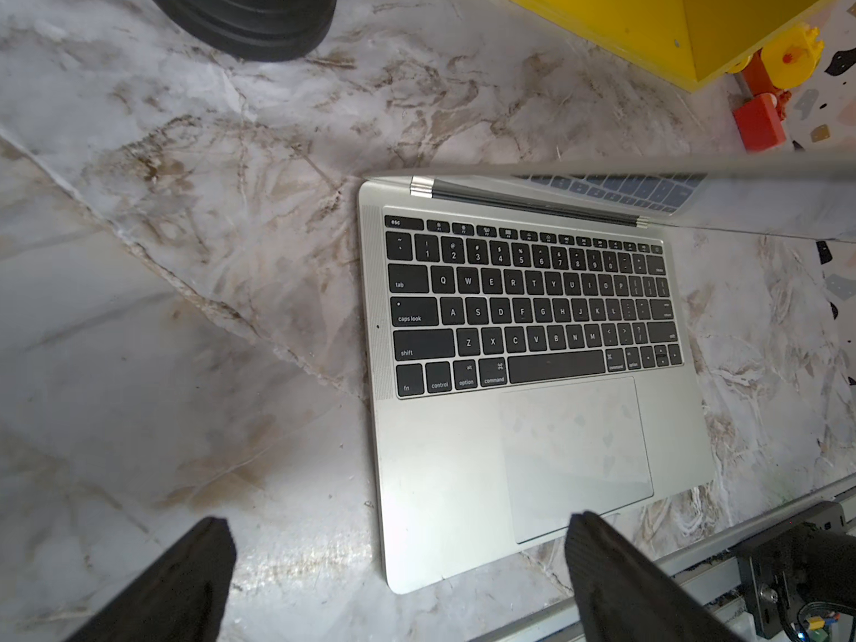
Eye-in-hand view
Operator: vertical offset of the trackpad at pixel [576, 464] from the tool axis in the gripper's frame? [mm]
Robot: 109 down
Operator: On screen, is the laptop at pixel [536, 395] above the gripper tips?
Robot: yes
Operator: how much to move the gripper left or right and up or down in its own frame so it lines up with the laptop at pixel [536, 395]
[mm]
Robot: 90 to the right, 66 down
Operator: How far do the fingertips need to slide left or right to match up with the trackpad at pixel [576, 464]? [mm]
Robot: 120 to the right
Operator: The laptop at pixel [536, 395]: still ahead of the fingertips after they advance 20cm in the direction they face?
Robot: no
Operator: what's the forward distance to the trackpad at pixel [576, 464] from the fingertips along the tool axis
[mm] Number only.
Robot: 125
